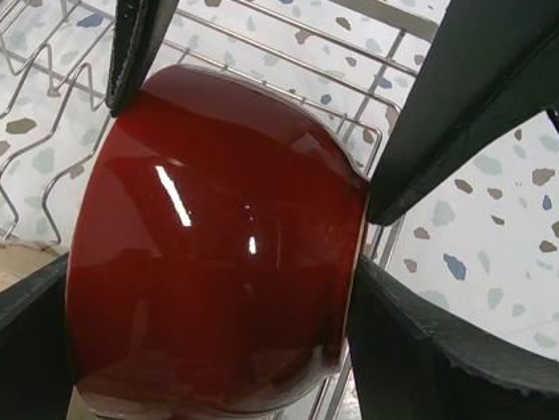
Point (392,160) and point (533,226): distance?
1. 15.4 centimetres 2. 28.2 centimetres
2. 28.2 centimetres

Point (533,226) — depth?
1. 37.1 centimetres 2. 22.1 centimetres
1. 37.1 centimetres

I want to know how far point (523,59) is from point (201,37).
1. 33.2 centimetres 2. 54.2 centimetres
1. 33.2 centimetres

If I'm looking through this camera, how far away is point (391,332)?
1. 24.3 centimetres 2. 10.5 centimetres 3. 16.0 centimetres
2. 10.5 centimetres

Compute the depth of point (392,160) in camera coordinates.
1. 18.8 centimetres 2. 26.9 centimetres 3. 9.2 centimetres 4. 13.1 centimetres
4. 13.1 centimetres

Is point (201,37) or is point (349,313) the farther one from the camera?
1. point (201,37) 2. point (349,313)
1. point (201,37)

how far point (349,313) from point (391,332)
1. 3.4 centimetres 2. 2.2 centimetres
1. 3.4 centimetres

